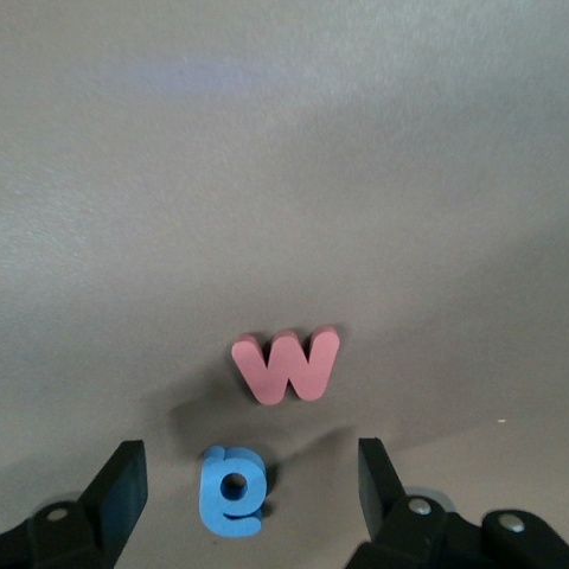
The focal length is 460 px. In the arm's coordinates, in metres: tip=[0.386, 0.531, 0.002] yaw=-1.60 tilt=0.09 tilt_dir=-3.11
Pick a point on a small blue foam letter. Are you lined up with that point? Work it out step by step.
Small blue foam letter: at (230, 506)
Spot straight below the gripper: (252, 453)
Gap right in the picture: about -0.008 m
Gap up in the picture: about -0.014 m
Picture right, in the arm's axes = (cos(yaw), sin(yaw)) = (cos(-1.60), sin(-1.60)) = (-0.029, -1.000)
Picture up, in the arm's axes = (-sin(yaw), cos(yaw)) = (1.000, -0.029)
Move = gap right * picture right + gap up * picture up = -0.008 * (-0.029, -1.000) + (-0.014) * (1.000, -0.029) = (-0.014, 0.008) m
New position = tip + move = (0.386, 0.531) + (-0.014, 0.008) = (0.372, 0.539) m
Length of the move = sqrt((-0.014)^2 + 0.008^2) = 0.016 m
Lined up (within 0.02 m)? 0.016 < 0.02, so yes
